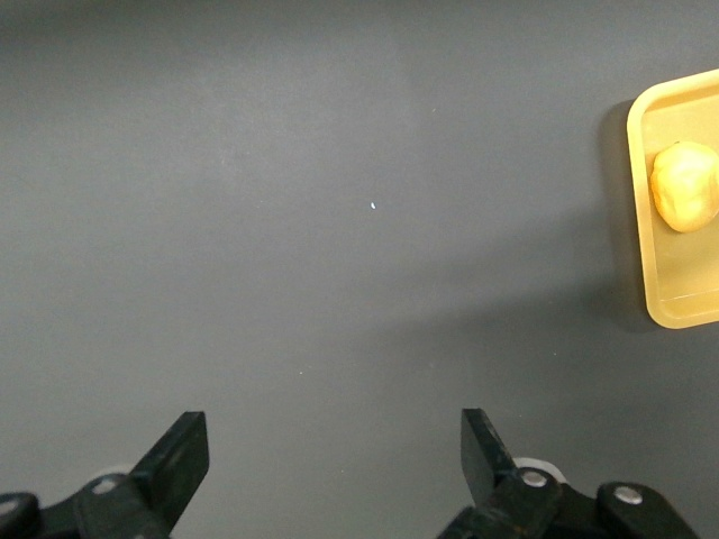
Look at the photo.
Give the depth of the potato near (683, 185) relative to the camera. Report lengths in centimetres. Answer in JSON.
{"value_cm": 43.2}
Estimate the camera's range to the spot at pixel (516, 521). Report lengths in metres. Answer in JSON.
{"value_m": 0.087}
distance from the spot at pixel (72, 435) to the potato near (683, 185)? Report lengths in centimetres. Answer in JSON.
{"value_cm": 76.9}
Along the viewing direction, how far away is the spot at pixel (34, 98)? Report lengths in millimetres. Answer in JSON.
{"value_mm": 474}
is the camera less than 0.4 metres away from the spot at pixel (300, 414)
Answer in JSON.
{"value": false}
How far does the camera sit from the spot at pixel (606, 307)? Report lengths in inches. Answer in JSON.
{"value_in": 20.0}
